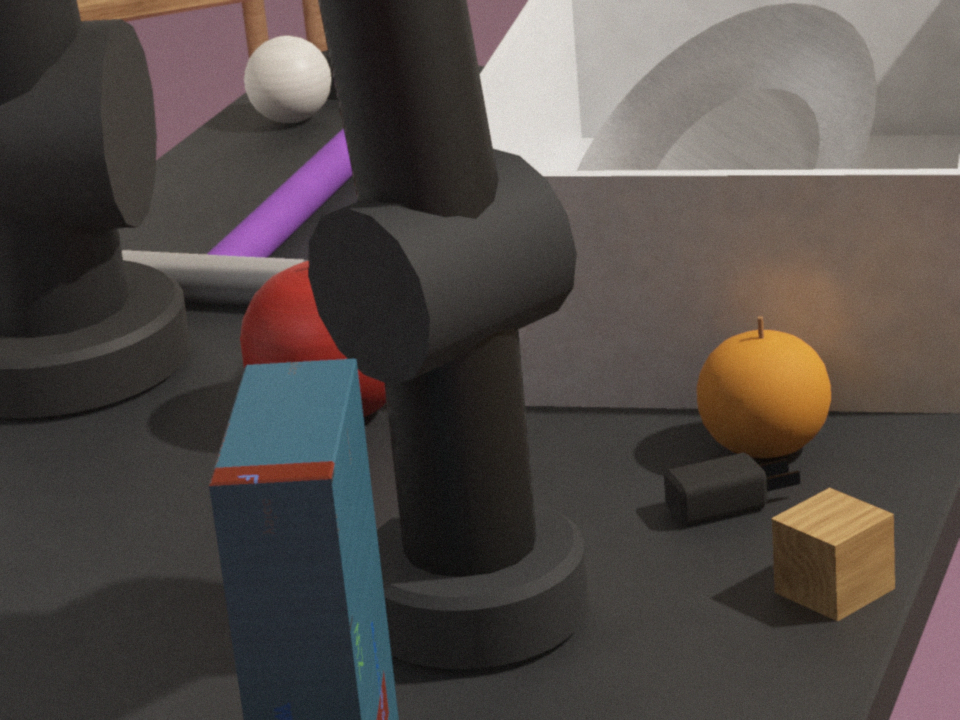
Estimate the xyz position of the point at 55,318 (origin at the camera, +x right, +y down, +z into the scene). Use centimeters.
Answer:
(-21.4, -2.1, 123.9)

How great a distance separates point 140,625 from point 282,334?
0.590 feet

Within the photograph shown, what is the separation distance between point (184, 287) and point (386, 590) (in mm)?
403

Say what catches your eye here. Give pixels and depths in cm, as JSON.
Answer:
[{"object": "charger", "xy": [724, 487], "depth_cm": 107.2}, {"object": "ball", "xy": [287, 79], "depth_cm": 158.6}]

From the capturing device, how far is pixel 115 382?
1234 mm

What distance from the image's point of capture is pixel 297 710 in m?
0.820

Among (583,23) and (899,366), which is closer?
(899,366)

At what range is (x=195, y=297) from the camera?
52.94 inches

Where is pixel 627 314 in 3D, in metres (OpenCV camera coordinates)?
(0.070, -0.022, 1.169)

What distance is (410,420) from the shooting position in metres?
0.961

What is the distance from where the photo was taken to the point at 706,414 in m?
1.116

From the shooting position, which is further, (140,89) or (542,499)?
(140,89)

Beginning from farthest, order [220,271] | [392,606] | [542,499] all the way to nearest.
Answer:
[220,271], [542,499], [392,606]

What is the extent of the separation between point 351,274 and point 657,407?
0.290 m

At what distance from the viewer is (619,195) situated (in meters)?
1.144

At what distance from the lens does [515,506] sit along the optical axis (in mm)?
980

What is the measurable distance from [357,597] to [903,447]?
0.382 meters

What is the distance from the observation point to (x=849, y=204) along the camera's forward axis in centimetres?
112.1
